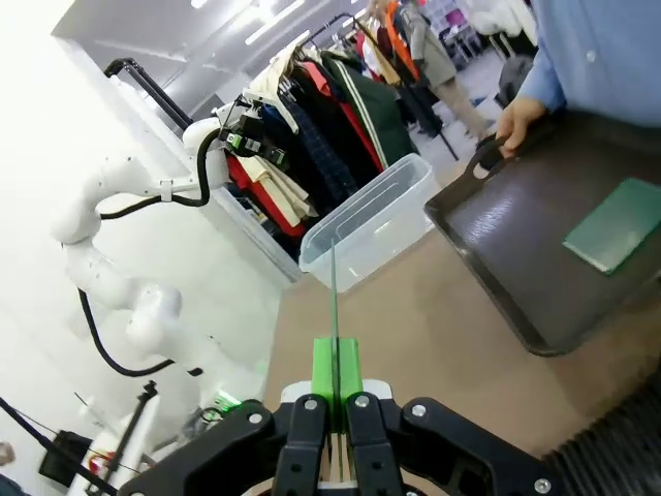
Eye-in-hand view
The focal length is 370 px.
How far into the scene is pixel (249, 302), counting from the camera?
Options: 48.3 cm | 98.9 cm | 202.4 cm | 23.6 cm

202.4 cm

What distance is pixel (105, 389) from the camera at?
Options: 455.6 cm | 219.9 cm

219.9 cm

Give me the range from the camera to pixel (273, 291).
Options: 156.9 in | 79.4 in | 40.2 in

79.4 in

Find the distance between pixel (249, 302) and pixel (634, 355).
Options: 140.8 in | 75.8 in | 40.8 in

75.8 in

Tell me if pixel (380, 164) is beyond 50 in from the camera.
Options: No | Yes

Yes

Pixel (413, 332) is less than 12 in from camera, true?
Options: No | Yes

No

